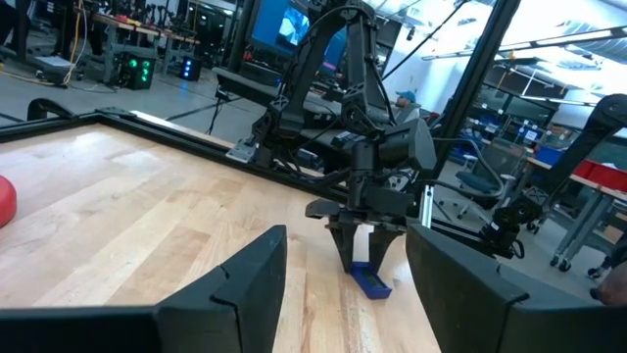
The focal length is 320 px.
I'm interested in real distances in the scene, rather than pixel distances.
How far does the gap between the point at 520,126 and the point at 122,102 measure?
5.576 metres

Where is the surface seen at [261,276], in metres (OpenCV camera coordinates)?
(-0.013, 0.022, 0.073)

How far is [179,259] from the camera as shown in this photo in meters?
0.372

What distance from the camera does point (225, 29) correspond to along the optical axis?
17.776 ft

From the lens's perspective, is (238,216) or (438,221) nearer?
(238,216)

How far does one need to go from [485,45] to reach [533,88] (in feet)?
17.655

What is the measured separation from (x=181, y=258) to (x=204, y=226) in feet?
0.266

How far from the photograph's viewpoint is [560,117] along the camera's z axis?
4728mm

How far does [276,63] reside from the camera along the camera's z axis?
3.745ft

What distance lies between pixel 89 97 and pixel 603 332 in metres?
4.319

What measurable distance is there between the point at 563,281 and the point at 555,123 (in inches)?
108.15

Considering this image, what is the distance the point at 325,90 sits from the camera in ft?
3.938

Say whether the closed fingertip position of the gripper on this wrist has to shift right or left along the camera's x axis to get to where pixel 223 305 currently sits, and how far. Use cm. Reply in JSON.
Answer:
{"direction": "left", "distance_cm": 2.7}

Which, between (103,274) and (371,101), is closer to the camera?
(103,274)

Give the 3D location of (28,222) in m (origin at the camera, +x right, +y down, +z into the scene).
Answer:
(-0.315, 0.046, 0.344)

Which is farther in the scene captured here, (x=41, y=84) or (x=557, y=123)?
(x=557, y=123)

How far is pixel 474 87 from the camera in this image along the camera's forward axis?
2.112 feet

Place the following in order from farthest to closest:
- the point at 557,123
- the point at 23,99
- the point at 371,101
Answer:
the point at 557,123 → the point at 23,99 → the point at 371,101

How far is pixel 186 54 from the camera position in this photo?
5528mm

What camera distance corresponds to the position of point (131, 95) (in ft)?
13.449

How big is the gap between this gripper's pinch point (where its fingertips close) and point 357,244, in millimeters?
450

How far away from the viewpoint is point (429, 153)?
1.520 feet

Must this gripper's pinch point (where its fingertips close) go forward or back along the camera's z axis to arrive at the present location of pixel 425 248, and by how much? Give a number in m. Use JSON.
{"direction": "back", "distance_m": 0.020}

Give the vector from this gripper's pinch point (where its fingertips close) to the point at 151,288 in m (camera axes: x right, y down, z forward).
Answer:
(-0.177, 0.091, 0.209)

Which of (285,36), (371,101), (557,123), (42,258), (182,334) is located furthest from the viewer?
(557,123)

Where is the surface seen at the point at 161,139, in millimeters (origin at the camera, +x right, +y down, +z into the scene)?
(-337, -87, 687)

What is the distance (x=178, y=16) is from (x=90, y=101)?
99.50 inches
